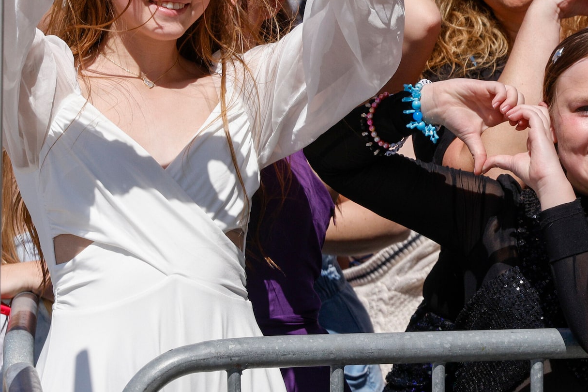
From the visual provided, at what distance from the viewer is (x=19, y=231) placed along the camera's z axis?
260 cm

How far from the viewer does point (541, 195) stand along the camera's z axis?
2007 millimetres

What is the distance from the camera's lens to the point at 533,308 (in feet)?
6.93

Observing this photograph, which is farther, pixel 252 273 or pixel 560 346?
pixel 252 273

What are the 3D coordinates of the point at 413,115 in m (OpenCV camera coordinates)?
(0.22, -0.14, 2.27)

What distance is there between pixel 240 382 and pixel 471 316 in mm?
468

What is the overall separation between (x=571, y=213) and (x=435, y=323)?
411mm

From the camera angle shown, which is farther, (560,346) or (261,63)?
(261,63)

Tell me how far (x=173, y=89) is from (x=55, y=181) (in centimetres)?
30

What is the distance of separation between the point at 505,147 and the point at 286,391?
65cm

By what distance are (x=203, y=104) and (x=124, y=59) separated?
0.16 metres

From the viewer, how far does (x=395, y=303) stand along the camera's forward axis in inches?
138

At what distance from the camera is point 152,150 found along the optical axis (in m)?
2.19

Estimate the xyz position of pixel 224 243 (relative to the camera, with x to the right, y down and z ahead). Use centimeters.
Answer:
(-12, 8, 217)

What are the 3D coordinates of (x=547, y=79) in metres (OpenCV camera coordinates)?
(0.46, -0.21, 2.26)

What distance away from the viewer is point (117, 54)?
2297 mm

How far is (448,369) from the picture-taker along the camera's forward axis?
7.48ft

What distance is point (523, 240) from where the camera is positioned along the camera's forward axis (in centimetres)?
218

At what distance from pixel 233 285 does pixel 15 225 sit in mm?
600

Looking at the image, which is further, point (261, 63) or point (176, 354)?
point (261, 63)

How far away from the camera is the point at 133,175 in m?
2.13
